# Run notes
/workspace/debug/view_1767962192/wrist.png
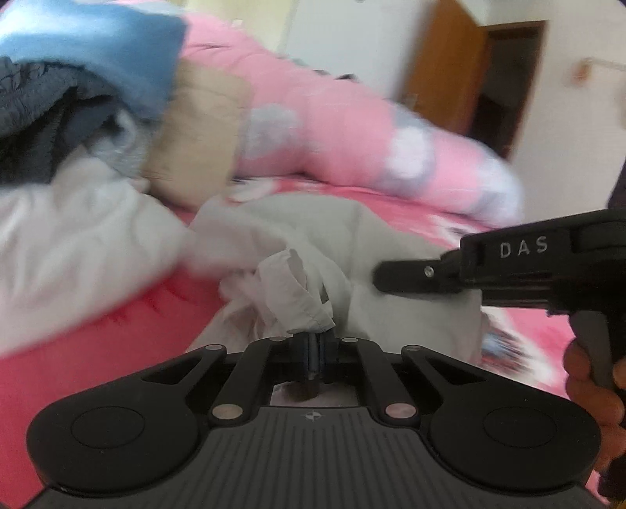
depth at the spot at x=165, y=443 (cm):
4.6
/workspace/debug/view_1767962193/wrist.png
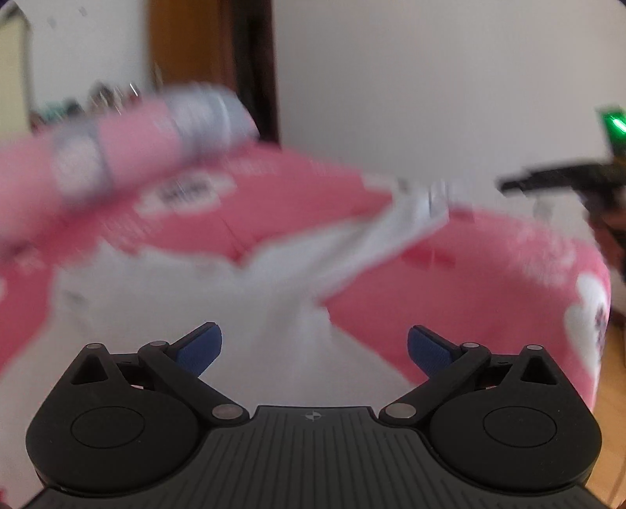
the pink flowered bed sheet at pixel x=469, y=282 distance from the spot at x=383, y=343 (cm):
14.8
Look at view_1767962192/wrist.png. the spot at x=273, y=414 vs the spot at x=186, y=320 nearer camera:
spot at x=273, y=414
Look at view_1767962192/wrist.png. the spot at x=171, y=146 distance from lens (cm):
33.7
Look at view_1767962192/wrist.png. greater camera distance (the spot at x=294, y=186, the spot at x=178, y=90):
spot at x=294, y=186
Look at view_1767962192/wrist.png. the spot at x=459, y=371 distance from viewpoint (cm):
7.8
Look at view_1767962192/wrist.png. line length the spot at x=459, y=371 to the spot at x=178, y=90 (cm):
44.9
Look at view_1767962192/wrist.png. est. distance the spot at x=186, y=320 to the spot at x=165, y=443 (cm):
19.6
